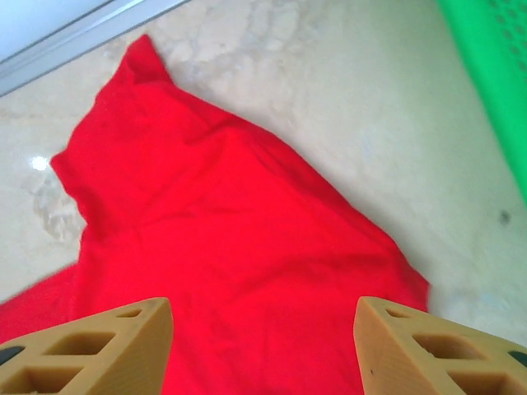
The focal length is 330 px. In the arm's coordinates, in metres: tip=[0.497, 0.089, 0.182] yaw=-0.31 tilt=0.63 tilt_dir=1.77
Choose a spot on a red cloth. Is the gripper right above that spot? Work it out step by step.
Red cloth: at (209, 217)
Where the gripper would land: (335, 256)
Gap right in the picture ~ -0.105 m
Gap up in the picture ~ 0.028 m
Picture right, in the arm's axes = (cos(yaw), sin(yaw)) = (cos(-0.31), sin(-0.31)) = (0.952, -0.305)
Picture up, in the arm's axes = (-sin(yaw), cos(yaw)) = (0.305, 0.952)
Move = gap right * picture right + gap up * picture up = -0.105 * (0.952, -0.305) + 0.028 * (0.305, 0.952) = (-0.091, 0.059) m
New position = tip + move = (0.497, 0.089) + (-0.091, 0.059) = (0.406, 0.148) m
Distance to move = sqrt((-0.091)**2 + 0.059**2) = 0.108 m
Lined up (within 0.02 m)? 0.108 >= 0.02, so no
